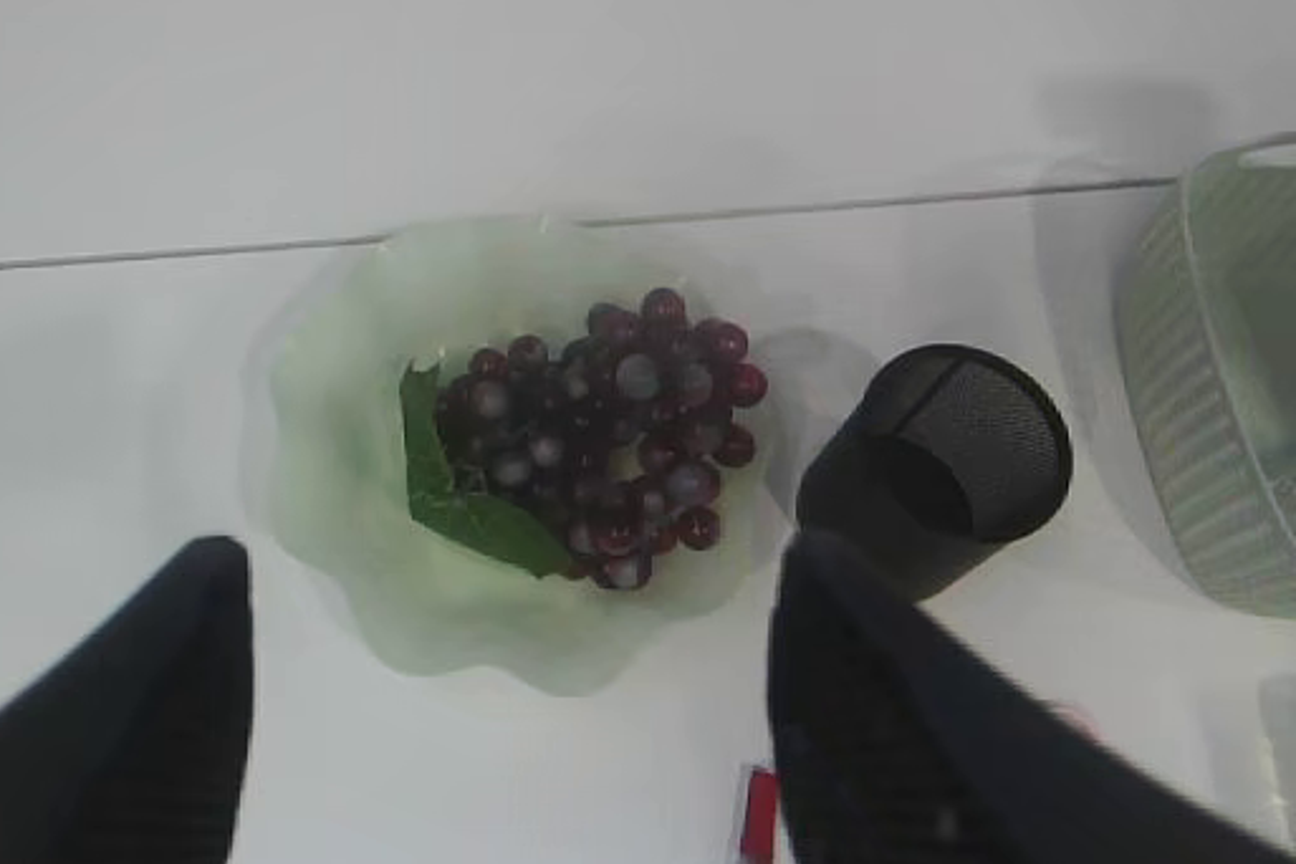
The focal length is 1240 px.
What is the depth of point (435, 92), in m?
0.684
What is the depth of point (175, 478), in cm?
57.5
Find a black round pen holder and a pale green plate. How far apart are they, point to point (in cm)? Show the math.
Black round pen holder: pixel (946, 466), depth ≈ 58.2 cm
Pale green plate: pixel (450, 289), depth ≈ 58.7 cm
Offset in the image plane ≈ 24.5 cm
Depth offset = 58.7 - 58.2 = 0.5 cm
Straight-line distance = √(offset in the image plane² + depth offset²) = √(24.5² + 0.5²) = 24.5 cm
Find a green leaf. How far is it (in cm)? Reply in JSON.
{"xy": [496, 529], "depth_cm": 52.7}
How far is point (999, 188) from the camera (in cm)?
66.8
